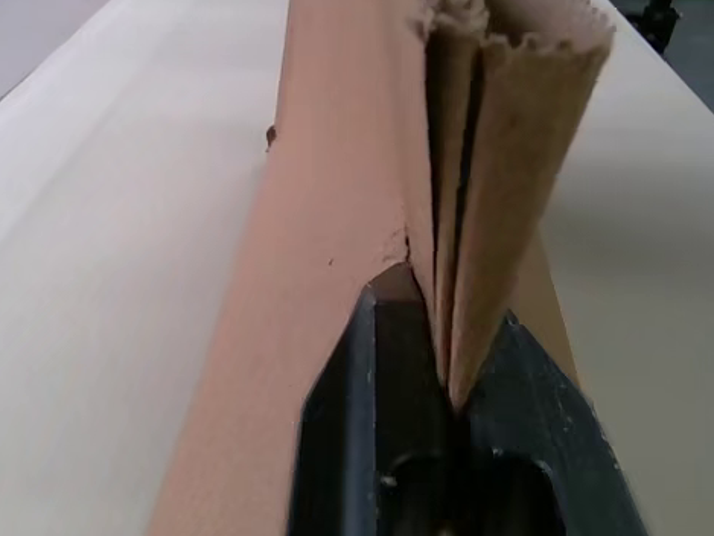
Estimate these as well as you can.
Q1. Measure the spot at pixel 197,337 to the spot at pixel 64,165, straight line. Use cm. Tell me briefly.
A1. Best guess: 11.9 cm.

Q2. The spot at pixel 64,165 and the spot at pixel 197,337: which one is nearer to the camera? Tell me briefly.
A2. Pretty sure it's the spot at pixel 197,337.

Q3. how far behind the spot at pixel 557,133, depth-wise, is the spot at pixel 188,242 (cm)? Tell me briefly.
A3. 16.2 cm more distance.

